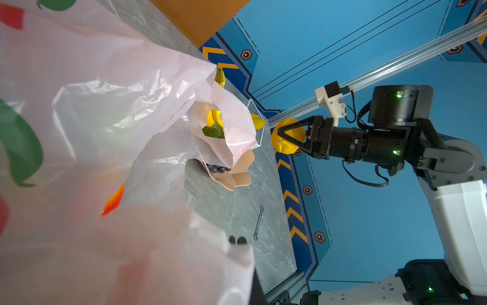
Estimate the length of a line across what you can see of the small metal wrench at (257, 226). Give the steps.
Real span ≈ 11.6 cm
Edges: (255, 240), (262, 205)
Span in pixels = sqrt((262 - 255)^2 + (240 - 205)^2) = 36 px
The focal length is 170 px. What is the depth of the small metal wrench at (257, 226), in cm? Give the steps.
Distance = focal length * real span / span in pixels = 170 * 11.6 / 36 = 54.8 cm
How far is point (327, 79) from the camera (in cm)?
81.0
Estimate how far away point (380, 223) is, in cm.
64.9
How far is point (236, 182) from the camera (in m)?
0.457
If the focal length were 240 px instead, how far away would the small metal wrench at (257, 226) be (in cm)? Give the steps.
Distance = focal length * real span / span in pixels = 240 * 11.6 / 36 = 77.3 cm
